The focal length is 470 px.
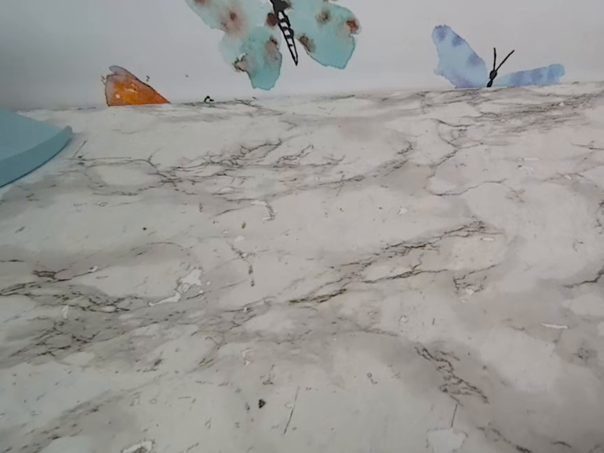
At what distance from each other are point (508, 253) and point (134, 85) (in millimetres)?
382

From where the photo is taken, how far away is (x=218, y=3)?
0.449 metres

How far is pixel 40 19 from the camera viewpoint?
18.89 inches

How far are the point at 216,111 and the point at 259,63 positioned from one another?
61mm

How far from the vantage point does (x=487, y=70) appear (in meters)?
0.434

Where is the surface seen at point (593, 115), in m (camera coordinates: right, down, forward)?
(0.251, -0.091, 0.361)

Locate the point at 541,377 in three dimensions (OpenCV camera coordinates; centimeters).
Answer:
(11.0, 6.6, 19.9)

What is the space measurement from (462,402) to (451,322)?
43mm

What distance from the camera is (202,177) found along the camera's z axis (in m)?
0.371

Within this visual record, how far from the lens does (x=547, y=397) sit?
191 millimetres

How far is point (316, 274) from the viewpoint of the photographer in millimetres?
276

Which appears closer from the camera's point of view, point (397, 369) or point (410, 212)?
point (397, 369)

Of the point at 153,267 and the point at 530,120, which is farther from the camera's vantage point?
the point at 530,120

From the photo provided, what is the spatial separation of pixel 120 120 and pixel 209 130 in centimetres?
8.4

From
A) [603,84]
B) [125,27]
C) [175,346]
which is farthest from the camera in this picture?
[125,27]

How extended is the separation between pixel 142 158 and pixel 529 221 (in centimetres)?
29.1

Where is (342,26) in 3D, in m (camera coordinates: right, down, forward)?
(0.040, -0.170, 0.437)

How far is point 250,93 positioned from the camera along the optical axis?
1.572 feet

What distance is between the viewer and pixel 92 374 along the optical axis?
0.828 ft

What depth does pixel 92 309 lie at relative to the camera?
28.5 cm

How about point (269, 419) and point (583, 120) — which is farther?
point (583, 120)

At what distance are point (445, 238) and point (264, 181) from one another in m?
0.138

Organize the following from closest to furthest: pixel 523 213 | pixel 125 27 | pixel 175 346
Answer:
pixel 175 346, pixel 523 213, pixel 125 27
